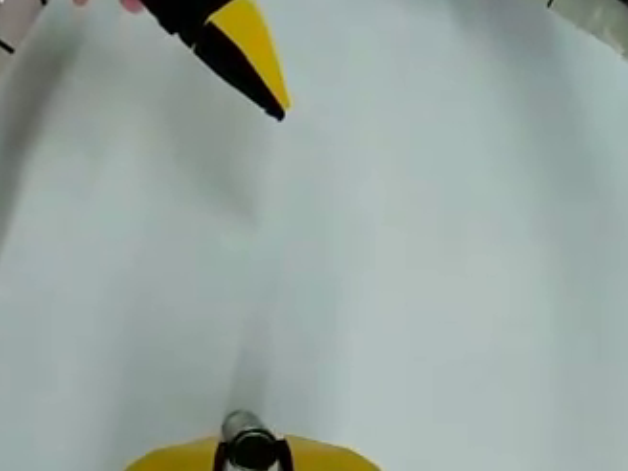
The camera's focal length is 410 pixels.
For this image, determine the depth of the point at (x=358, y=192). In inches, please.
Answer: 8.1
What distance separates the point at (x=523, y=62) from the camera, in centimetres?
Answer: 30.0
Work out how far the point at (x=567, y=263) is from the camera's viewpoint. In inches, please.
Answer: 9.0
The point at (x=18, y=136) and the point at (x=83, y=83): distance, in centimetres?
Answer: 5.0
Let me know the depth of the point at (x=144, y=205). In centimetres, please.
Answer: 17.8
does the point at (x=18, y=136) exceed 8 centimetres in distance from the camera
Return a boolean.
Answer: true
